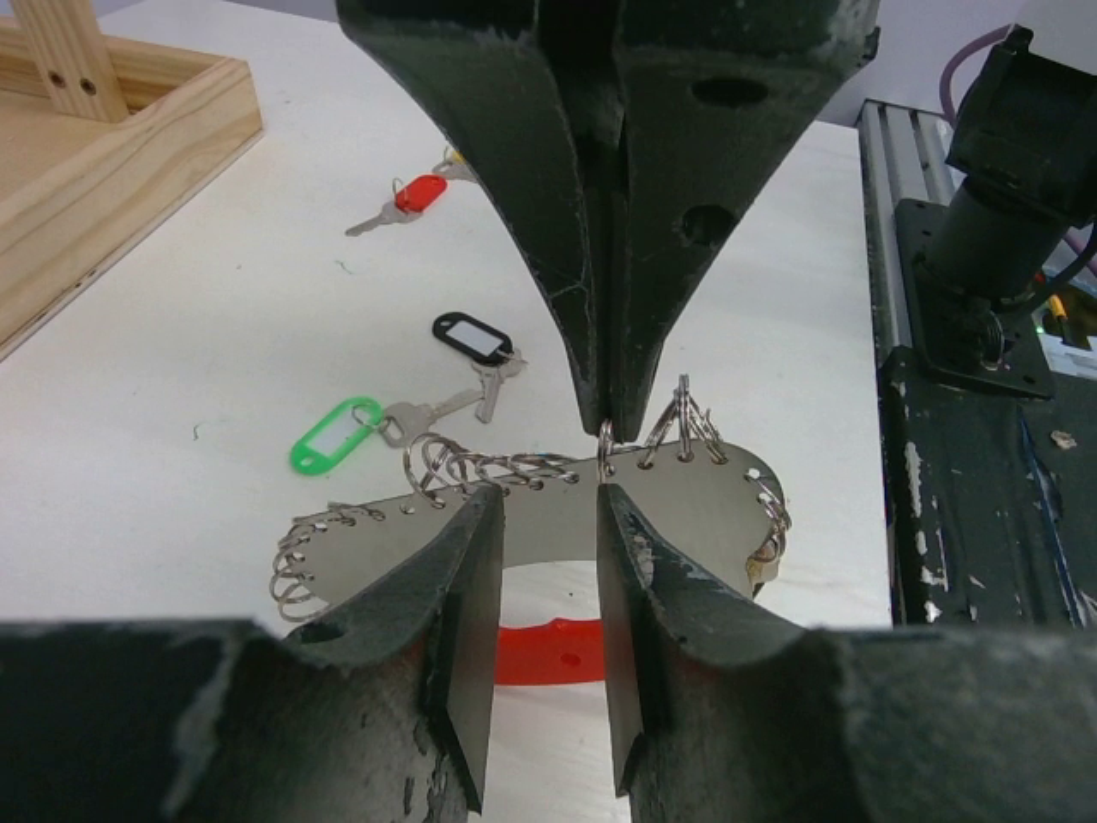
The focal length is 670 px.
**Question:** Estimate where the red-tagged key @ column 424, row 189 is relative to the camera in 3D, returning x, y, z in inches with axes x right, y down, z forward.
**Answer:** (-3.6, -5.8, 17.6)

